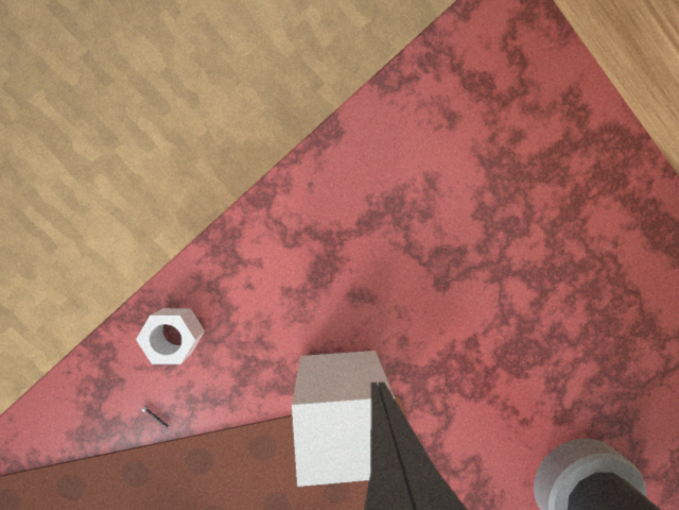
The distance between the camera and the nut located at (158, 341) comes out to 25.3 cm.
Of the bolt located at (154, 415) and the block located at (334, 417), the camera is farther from the bolt.
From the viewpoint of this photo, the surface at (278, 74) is 107.1 cm away.
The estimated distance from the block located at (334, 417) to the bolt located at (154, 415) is 17.2 cm.
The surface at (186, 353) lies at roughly 24.4 cm from the camera.
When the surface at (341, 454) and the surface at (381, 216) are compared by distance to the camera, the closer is the surface at (341, 454).
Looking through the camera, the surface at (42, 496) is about 26.8 cm away.
